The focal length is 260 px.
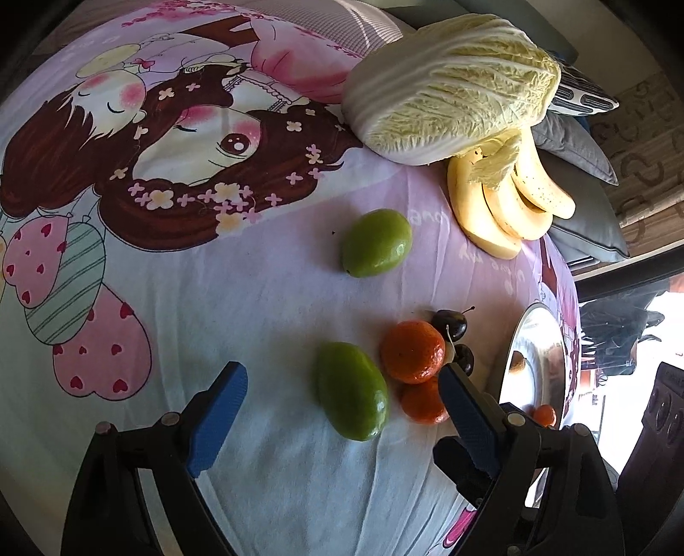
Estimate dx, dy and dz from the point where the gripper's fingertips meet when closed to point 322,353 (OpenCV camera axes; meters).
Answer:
(-0.010, -0.002, 0.012)

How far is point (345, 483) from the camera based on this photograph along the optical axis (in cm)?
13.4

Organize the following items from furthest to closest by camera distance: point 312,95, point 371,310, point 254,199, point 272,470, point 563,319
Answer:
point 563,319 > point 312,95 > point 371,310 > point 254,199 > point 272,470

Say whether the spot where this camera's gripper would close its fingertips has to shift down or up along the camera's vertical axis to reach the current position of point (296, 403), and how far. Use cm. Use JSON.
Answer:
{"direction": "down", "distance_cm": 2.5}

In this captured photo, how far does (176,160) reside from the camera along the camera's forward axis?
0.420 feet

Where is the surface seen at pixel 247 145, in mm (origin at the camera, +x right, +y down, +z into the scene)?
(-64, -102, 151)

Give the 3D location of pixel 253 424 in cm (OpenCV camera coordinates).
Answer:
(-4.6, 6.9, 12.1)

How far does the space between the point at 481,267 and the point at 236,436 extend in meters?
0.26

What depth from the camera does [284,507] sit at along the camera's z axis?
0.372ft

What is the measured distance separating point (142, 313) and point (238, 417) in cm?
7.4

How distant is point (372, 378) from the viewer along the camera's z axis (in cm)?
13.1

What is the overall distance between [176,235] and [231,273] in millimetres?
40

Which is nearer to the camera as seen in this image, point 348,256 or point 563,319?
point 348,256

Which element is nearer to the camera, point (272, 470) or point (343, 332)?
point (272, 470)

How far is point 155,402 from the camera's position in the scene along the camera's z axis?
9.9 cm

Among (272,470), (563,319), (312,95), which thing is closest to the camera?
(272,470)

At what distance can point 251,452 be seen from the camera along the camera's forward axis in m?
0.12

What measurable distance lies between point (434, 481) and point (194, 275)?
0.741 feet

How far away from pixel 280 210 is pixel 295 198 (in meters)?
0.01

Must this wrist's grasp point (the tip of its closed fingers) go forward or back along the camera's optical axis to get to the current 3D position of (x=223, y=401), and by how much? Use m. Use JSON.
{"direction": "back", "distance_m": 0.044}

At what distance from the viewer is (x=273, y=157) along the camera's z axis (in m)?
0.16

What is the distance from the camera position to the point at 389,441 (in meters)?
0.15

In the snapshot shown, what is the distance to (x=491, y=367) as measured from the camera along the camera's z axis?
0.22 metres

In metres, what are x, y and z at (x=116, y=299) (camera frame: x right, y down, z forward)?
(-0.117, 0.003, 0.099)

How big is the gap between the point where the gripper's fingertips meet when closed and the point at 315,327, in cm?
2.9

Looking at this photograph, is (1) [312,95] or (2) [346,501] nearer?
(2) [346,501]

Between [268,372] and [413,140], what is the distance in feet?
0.61
